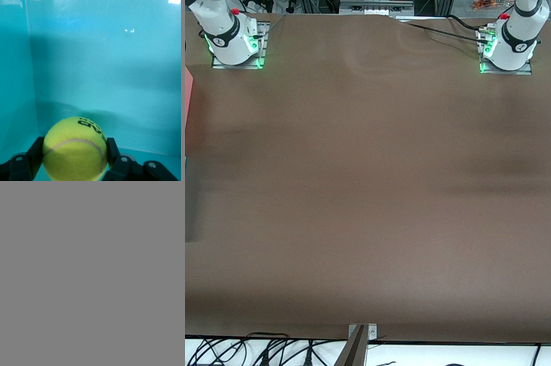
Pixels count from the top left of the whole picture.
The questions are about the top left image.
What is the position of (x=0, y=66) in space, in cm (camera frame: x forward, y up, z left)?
(13.0, 2.2, 8.3)

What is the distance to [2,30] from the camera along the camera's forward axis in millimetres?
127

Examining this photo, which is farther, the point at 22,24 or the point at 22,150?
the point at 22,150

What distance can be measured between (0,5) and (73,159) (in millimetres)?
145

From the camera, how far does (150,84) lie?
16.6 centimetres

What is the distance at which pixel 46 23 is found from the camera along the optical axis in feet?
0.513

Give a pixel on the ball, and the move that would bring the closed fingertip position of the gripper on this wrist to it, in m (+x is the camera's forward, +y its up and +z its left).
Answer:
(75,151), offset (-0.043, 0.010, -0.003)

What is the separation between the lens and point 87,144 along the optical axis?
0.123 meters

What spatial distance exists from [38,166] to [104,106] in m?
0.098

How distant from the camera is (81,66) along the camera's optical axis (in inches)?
6.67

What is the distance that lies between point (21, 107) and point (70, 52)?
8.6 centimetres

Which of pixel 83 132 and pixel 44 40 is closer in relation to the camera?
pixel 83 132

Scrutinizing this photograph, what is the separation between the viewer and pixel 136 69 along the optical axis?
16.2 cm

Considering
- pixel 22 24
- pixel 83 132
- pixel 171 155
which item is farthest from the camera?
pixel 171 155

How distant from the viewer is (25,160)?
10.8 cm

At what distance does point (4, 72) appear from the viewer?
137mm

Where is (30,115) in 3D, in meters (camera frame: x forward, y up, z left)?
(0.187, -0.033, 0.078)

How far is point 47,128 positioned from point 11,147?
0.061 metres
